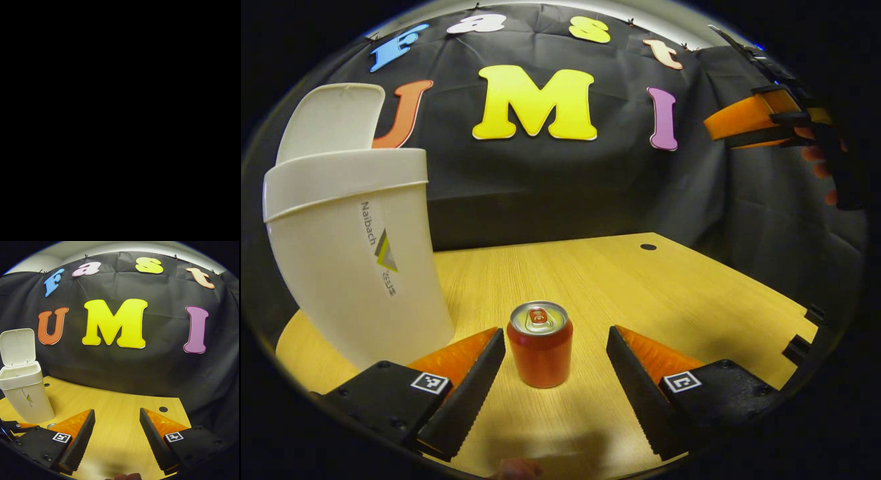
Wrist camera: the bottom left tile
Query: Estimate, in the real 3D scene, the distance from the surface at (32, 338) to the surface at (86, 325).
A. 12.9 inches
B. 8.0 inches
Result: A. 12.9 inches
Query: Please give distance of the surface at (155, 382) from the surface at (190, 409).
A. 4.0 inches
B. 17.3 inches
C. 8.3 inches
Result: B. 17.3 inches
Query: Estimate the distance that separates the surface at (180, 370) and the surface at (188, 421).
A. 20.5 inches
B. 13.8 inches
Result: B. 13.8 inches
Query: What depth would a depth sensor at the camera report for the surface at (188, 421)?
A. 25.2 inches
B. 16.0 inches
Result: B. 16.0 inches
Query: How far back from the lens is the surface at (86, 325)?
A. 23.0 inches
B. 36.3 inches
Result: A. 23.0 inches
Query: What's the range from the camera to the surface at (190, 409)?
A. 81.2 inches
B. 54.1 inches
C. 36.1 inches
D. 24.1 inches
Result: D. 24.1 inches
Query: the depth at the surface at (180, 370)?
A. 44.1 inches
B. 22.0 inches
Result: B. 22.0 inches
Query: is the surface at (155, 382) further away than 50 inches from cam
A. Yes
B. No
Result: B. No
